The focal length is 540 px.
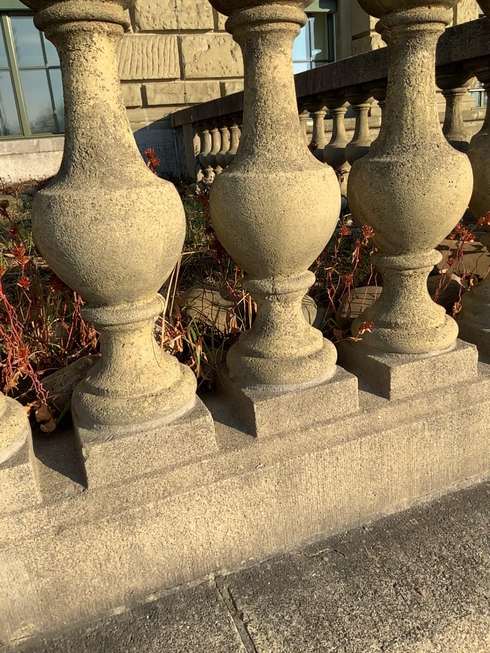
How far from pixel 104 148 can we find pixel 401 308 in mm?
567

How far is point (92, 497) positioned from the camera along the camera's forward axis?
75 cm

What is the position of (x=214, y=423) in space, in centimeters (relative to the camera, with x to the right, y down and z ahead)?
(-5, 17, 86)

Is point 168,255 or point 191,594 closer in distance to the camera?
point 168,255

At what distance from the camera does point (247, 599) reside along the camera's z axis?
0.80 meters

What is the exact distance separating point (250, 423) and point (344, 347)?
0.86 ft

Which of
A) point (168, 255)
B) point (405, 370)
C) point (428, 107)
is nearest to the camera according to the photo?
point (168, 255)

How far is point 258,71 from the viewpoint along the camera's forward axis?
77 cm

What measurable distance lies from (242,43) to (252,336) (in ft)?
1.42

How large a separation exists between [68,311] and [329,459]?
1.62ft

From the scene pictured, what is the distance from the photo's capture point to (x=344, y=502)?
36.1 inches

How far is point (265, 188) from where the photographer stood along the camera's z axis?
76 centimetres

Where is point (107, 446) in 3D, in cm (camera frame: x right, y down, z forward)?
(-19, 18, 76)

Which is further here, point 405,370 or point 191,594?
point 405,370

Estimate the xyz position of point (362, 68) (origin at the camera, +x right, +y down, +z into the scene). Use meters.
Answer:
(0.66, -1.40, 3.03)

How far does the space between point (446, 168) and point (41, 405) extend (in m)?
0.74

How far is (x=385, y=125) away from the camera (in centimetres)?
92

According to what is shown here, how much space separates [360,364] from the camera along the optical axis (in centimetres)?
99

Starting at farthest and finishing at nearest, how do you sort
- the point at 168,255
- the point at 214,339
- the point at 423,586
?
the point at 214,339
the point at 423,586
the point at 168,255

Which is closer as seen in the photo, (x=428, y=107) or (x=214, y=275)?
(x=428, y=107)

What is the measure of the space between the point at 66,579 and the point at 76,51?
0.69 meters

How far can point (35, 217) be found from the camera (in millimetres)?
696

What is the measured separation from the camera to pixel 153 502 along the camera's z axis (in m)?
0.78
